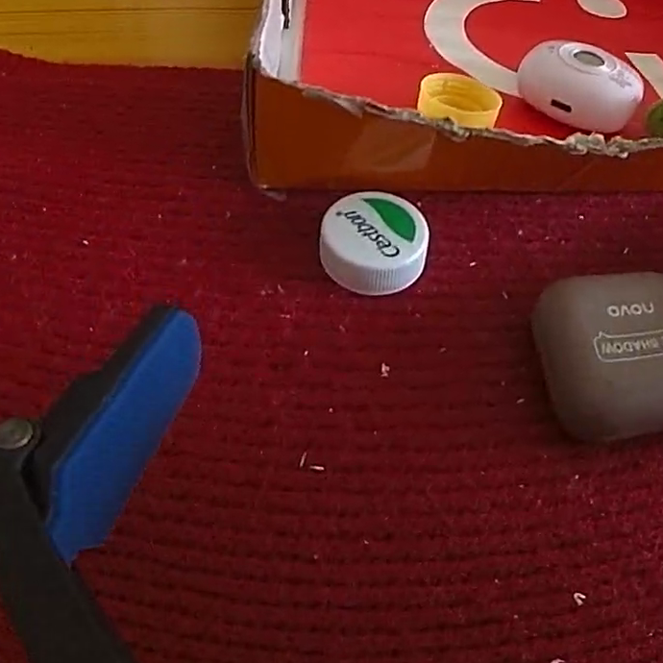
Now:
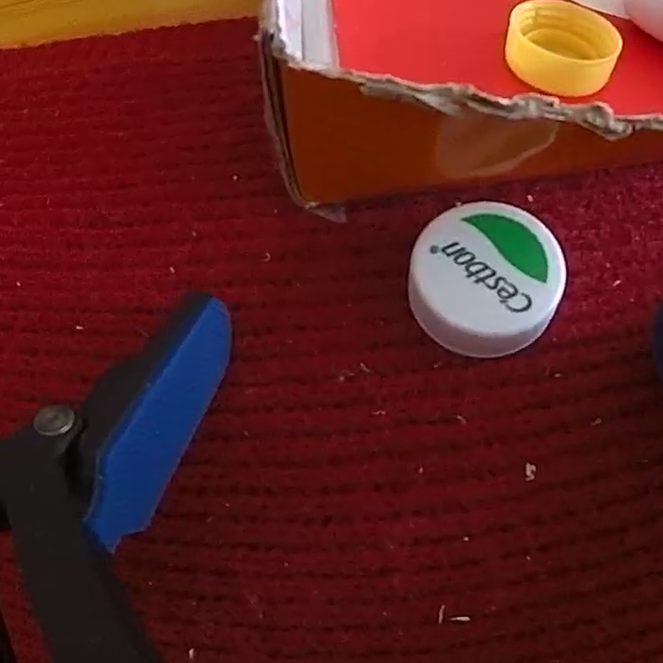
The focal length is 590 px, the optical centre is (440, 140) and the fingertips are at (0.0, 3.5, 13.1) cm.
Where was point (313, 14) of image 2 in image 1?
[288, 68]
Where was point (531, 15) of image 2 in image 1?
[440, 84]
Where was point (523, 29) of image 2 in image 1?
[432, 92]
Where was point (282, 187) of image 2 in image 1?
[245, 175]
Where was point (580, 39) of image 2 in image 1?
[472, 101]
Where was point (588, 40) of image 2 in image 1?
[477, 101]
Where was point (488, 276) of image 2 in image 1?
[372, 233]
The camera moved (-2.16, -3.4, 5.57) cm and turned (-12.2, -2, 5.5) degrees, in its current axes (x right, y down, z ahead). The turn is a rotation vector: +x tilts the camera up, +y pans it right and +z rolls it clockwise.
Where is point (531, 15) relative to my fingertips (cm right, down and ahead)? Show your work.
In image 1: (440, 84)
Lens distortion: small
Corrected for the turn = (440, 84) rotated by (12.2, 2, -5.5) degrees = (449, -48)
Disparity in x = 449 - 531 = -82 px
Pixels from centre = 449 - 440 = 9 px
Depth = (focal length · move right - pixels from centre · move ahead) / disparity = (590 · (-2.16) - 9 · 5.57) / (-82) = (-1274.4 - 50.13) / (-82) = -1324.53 / (-82) = 16.2 cm
Right of the camera = (x - centre x) · depth / focal length = (531 - 440) · 16.2 / 590 = 2.5 cm
Down from the camera = (y - centre y) · depth / focal length = (15 - 140) · 16.2 / 590 = -3.4 cm
From the fingertips = (right, down, depth) - fingertips = (2.5, -3.4, 16.2) - (0.0, 3.5, 13.1) = (2.5, -6.9, 3.1) cm
Between the fingers? no
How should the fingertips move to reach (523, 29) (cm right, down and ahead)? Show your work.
In image 1: (432, 92)
Lens distortion: small
Corrected for the turn = (432, 92) rotated by (12.2, 2, -5.5) degrees = (442, -38)
Disparity in x = 442 - 523 = -81 px
Pixels from centre = 442 - 440 = 2 px
Depth = (focal length · move right - pixels from centre · move ahead) / disparity = (590 · (-2.16) - 2 · 5.57) / (-81) = (-1274.4 - 11.14) / (-81) = -1285.54 / (-81) = 15.9 cm
Right of the camera = (x - centre x) · depth / focal length = (523 - 440) · 15.9 / 590 = 2.2 cm
Down from the camera = (y - centre y) · depth / focal length = (29 - 140) · 15.9 / 590 = -3.0 cm
From the fingertips = (right, down, depth) - fingertips = (2.2, -3.0, 15.9) - (0.0, 3.5, 13.1) = (2.2, -6.5, 2.8) cm
Between the fingers? no
